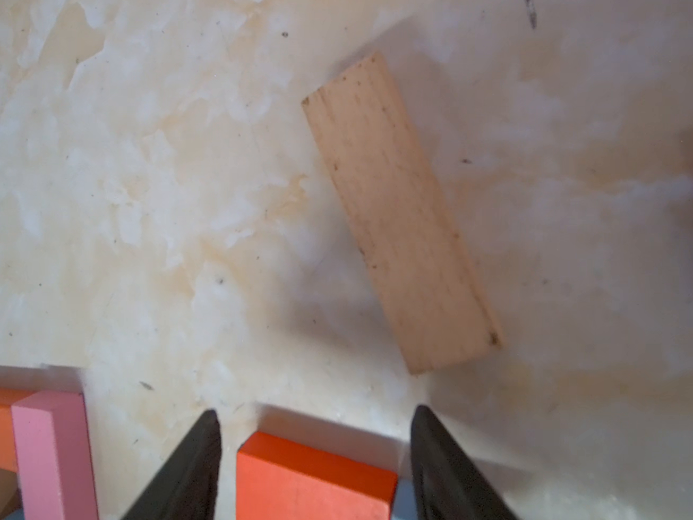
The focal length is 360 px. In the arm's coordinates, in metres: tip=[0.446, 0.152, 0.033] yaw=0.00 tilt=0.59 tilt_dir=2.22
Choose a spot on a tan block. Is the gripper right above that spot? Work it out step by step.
Tan block: pixel (397, 216)
Going straight down, the gripper lands at: (335, 400)
Offset right in the image: about 0.022 m
Offset up in the image: about 0.054 m
Image right, in the arm's axes = (cos(yaw), sin(yaw)) = (cos(0.00), sin(0.00)) = (1.000, 0.000)
Image up, in the arm's axes = (-sin(yaw), cos(yaw)) = (0.000, 1.000)
Move = offset right * image right + offset up * image up = 0.022 * (1.000, 0.000) + 0.054 * (0.000, 1.000) = (0.022, 0.054) m
Goal = tip + move = (0.446, 0.152) + (0.022, 0.054) = (0.468, 0.206) m
Distance to move = sqrt(0.022^2 + 0.054^2) = 0.058 m
Lined up (within 0.02 m)? 0.058 >= 0.02, so no
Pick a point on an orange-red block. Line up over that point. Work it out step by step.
Orange-red block: pixel (314, 487)
Going straight down, the gripper lands at: (335, 400)
Offset right in the image: about -0.002 m
Offset up in the image: about -0.020 m
Image right, in the arm's axes = (cos(yaw), sin(yaw)) = (cos(0.00), sin(0.00)) = (1.000, 0.000)
Image up, in the arm's axes = (-sin(yaw), cos(yaw)) = (0.000, 1.000)
Move = offset right * image right + offset up * image up = -0.002 * (1.000, 0.000) + (-0.020) * (0.000, 1.000) = (-0.002, -0.020) m
Goal = tip + move = (0.446, 0.152) + (-0.002, -0.020) = (0.444, 0.132) m
Distance to move = sqrt((-0.002)^2 + (-0.020)^2) = 0.02010 m
Lined up already (within 0.02 m)? 0.02010 >= 0.02, so no
